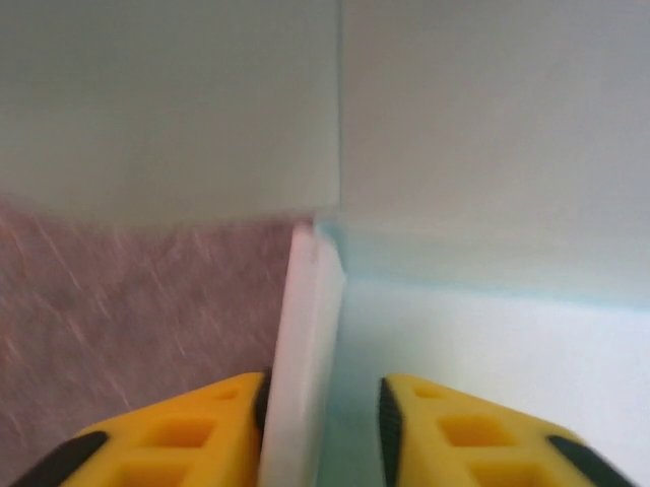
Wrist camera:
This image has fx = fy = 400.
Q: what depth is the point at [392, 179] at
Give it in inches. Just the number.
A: 4.4
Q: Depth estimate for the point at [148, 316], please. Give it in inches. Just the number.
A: 4.4
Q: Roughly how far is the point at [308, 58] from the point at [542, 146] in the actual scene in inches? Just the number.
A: 2.9
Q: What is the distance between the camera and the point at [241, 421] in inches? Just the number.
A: 2.7
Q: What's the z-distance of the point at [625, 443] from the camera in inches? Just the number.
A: 3.7
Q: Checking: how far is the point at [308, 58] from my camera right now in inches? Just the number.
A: 4.8
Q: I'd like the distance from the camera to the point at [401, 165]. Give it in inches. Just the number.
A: 4.4
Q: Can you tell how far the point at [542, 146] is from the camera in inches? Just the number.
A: 4.4
